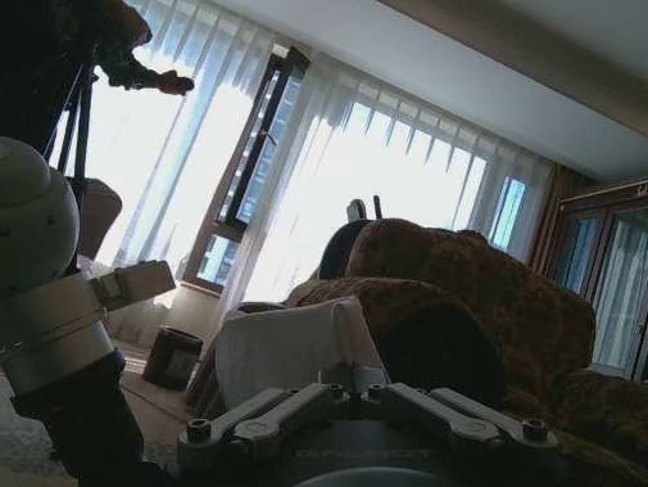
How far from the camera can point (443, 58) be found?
3.085 metres

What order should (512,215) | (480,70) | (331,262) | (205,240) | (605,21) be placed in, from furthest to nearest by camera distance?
(512,215) > (205,240) > (480,70) > (605,21) > (331,262)

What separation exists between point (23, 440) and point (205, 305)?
7.072ft

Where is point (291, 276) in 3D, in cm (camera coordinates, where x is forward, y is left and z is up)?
(346.8, 22.2, -23.2)

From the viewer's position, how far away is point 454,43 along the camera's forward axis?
2.892m

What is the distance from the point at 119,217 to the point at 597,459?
2973mm

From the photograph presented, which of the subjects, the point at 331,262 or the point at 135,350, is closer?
the point at 331,262

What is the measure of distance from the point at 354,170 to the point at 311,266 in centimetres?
77.7

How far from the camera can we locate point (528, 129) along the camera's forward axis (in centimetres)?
356.6

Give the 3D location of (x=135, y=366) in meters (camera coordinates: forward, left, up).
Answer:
(2.476, 0.942, -0.616)

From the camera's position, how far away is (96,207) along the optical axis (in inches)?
113.27

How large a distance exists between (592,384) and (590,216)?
2226mm

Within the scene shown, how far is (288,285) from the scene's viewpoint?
3.452 metres

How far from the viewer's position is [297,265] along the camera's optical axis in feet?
11.452

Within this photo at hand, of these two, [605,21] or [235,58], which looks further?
[235,58]

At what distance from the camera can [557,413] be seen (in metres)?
1.583

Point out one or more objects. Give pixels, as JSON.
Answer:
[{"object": "paper", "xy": [298, 346]}]

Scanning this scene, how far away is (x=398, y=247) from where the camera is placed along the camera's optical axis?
163.6cm
